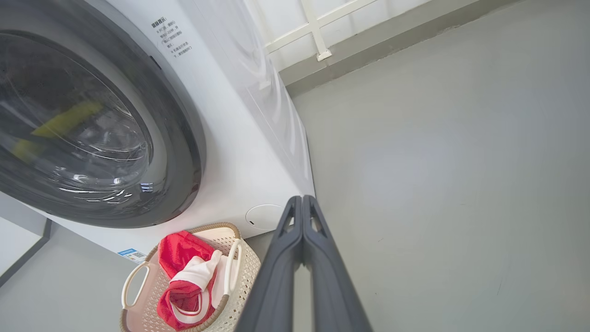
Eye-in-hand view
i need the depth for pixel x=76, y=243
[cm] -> roughly 99.7 cm
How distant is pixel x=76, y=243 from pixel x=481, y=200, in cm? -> roughly 151.8 cm
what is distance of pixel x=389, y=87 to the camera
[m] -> roughly 0.784 m
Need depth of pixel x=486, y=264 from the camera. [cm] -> roughly 33.6 cm
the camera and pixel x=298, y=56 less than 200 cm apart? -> yes
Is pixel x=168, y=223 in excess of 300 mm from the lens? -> yes
